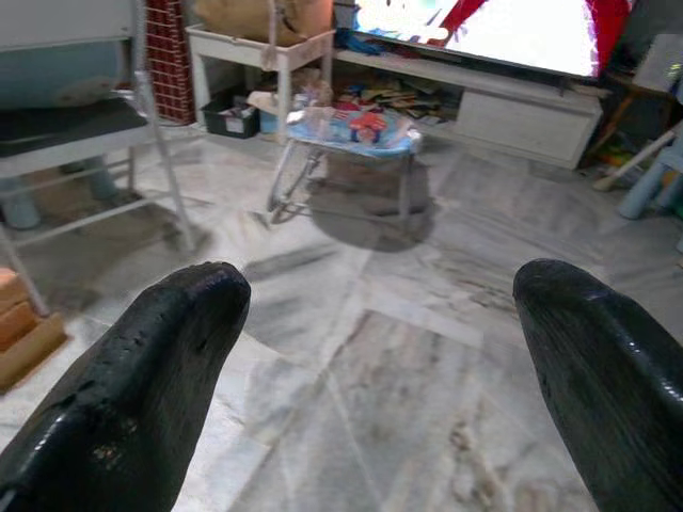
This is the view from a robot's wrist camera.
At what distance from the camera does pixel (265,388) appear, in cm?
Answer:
About 95.1 cm.
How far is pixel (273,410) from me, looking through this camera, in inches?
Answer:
The depth is 36.0 in.
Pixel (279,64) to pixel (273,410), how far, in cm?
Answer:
It comes to 129.8 cm.
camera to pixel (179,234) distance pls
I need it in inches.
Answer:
That's 52.8 in.
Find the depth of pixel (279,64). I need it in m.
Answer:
1.663 m.
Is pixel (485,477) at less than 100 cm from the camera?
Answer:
Yes.
